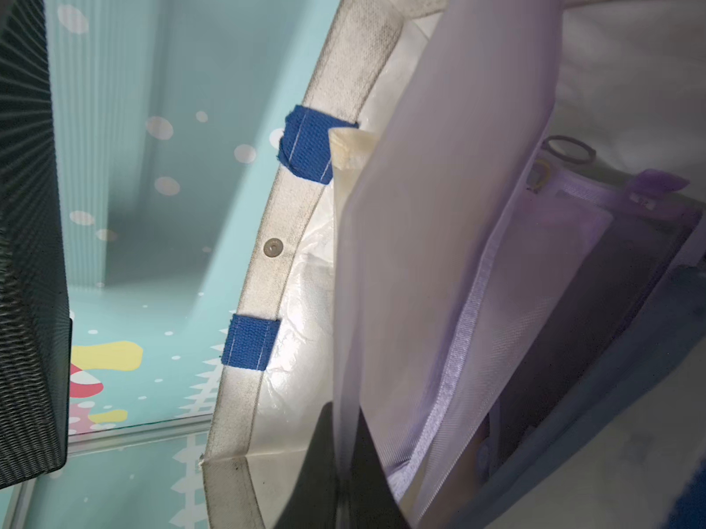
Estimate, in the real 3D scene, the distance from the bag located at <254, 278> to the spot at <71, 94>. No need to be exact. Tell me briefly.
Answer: Estimated: 19 centimeters.
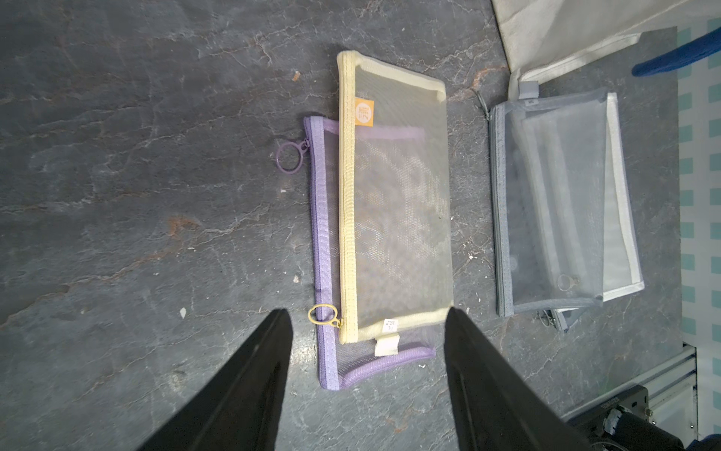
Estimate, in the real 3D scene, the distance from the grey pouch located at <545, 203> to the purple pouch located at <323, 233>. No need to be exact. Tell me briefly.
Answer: Estimated: 26 centimeters.
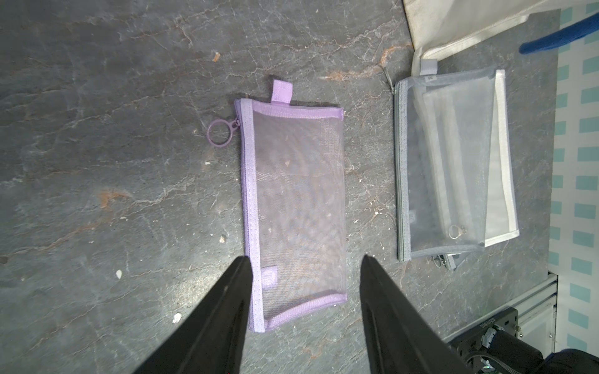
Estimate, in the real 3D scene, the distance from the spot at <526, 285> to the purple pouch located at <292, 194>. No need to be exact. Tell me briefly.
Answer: Estimated: 59 centimeters.
